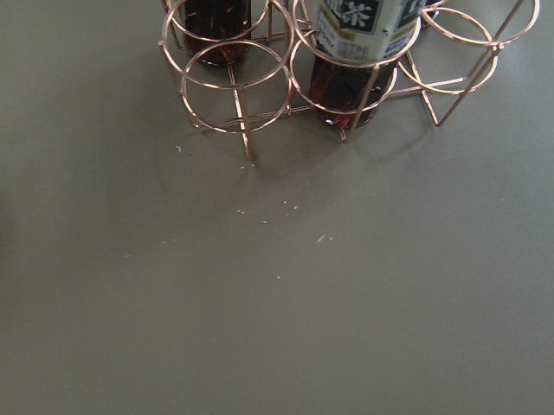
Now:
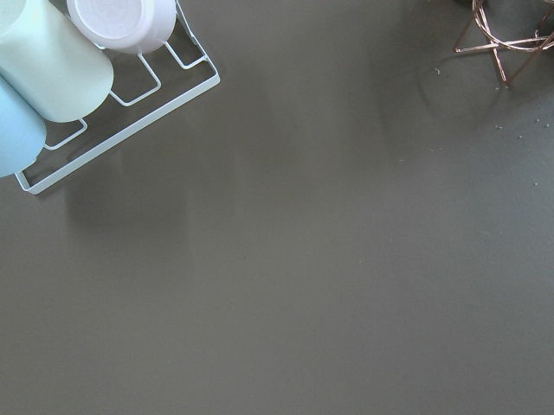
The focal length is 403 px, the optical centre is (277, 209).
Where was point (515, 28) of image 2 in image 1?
[268, 99]
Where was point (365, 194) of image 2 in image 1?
[80, 301]
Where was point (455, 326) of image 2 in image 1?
out of view
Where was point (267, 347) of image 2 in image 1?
out of view
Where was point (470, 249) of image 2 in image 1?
[197, 362]
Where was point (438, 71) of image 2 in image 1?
[179, 148]
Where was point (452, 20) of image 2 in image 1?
[200, 90]
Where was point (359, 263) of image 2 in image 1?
[63, 389]
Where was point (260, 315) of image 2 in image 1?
out of view
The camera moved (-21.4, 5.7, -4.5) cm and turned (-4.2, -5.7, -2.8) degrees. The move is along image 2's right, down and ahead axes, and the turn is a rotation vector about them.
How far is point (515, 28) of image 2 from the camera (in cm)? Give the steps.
Same point in image 1: (268, 99)
Lens distortion: small
Corrected for the turn = (268, 99) rotated by (4.2, 5.7, 2.8) degrees = (315, 67)
Parallax in x = 315 - 515 = -200 px
Pixels from centre = 315 - 277 = 38 px
Depth = (focal length × move right - pixels from centre × move ahead) / parallax = (403 × (-21.4) - 38 × (-4.5)) / (-200) = (-8624.2 - (-171)) / (-200) = -8453.2 / (-200) = 42.3 cm
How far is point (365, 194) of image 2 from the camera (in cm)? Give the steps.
Same point in image 1: (80, 301)
Lens distortion: small
Corrected for the turn = (80, 301) rotated by (4.2, 5.7, 2.8) degrees = (126, 259)
Parallax in x = 126 - 365 = -239 px
Pixels from centre = 126 - 277 = -151 px
Depth = (focal length × move right - pixels from centre × move ahead) / parallax = (403 × (-21.4) - (-151) × (-4.5)) / (-239) = (-8624.2 - 679.5) / (-239) = -9303.7 / (-239) = 38.9 cm
